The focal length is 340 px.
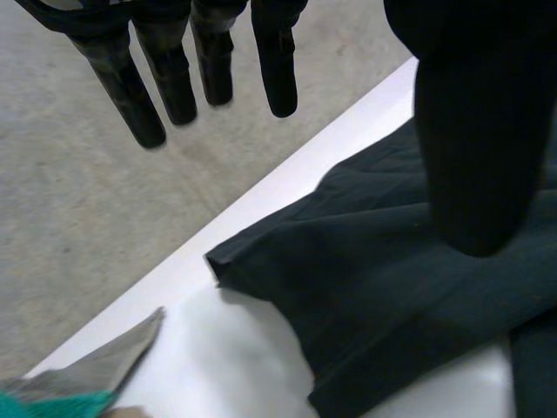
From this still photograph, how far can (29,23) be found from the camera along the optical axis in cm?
40.5

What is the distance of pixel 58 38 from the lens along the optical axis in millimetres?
423

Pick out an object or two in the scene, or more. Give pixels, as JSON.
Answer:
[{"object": "shorts", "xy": [392, 287]}]

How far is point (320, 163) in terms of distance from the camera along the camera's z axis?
1.668 feet
